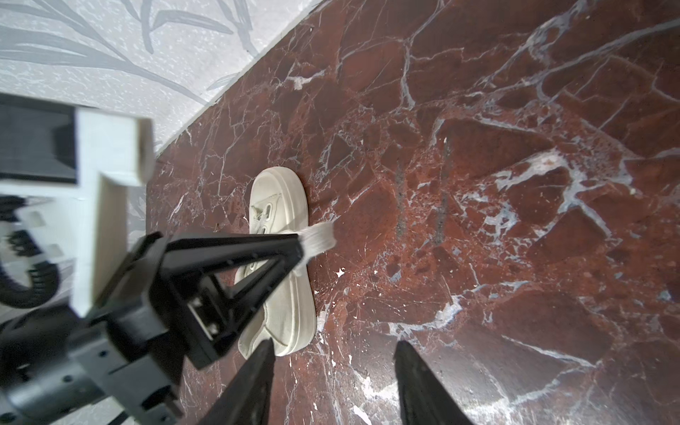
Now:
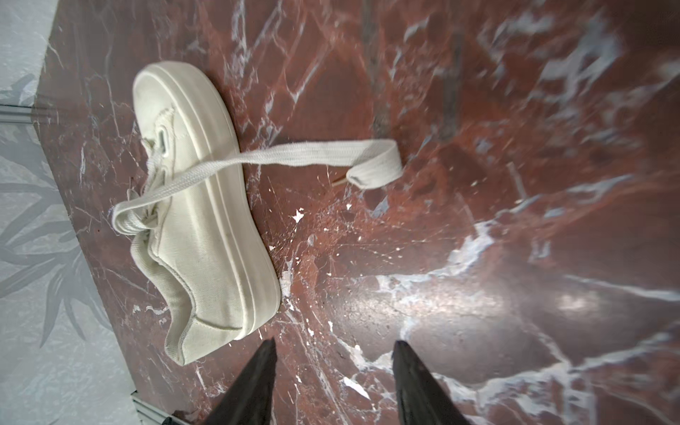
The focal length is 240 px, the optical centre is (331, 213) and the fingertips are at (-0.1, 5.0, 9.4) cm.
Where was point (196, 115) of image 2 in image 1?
[290, 200]
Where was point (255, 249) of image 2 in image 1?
[306, 292]
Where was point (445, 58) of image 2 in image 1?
[438, 202]
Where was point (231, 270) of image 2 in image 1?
[291, 300]
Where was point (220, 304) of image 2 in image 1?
[280, 322]
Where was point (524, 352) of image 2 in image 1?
[481, 389]
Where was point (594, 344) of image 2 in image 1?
[520, 385]
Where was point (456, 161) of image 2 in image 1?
[442, 256]
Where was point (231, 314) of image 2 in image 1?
[284, 332]
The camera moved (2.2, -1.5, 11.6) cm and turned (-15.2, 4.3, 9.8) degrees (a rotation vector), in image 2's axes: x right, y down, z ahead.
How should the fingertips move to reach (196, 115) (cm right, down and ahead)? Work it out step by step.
Match in image 1: (290, 200)
Lens distortion: small
With the camera's turn undone = (290, 200) rotated by (15.2, -4.3, -9.8) degrees = (261, 143)
Disparity in x = 261 - 196 = 65 px
Pixels from centre = 261 - 331 = -70 px
Depth = (focal length × move right - pixels from centre × move ahead) / disparity = (240 × 2.2 - (-70) × 11.6) / 65 = (528 - (-812)) / 65 = 1340 / 65 = 20.6 cm
Right of the camera ≈ -11.6 cm
Down from the camera ≈ -8.0 cm
Offset = (right, down, depth) - fingertips = (-11.6, -8.0, 20.6) - (-0.1, 5.0, 9.4) = (-11.5, -13.0, 11.2) cm
Would closing now pinch that exact spot? no
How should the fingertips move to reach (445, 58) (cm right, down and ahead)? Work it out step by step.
Match in image 1: (438, 202)
Lens distortion: small, but non-square pixels can throw off triangulation
Depth by eye ≈ 13.4 cm
Right of the camera ≈ 6.4 cm
Down from the camera ≈ -8.1 cm
Offset = (right, down, depth) - fingertips = (6.4, -8.1, 13.4) - (-0.1, 5.0, 9.4) = (6.5, -13.1, 4.0) cm
Would closing now pinch that exact spot? no
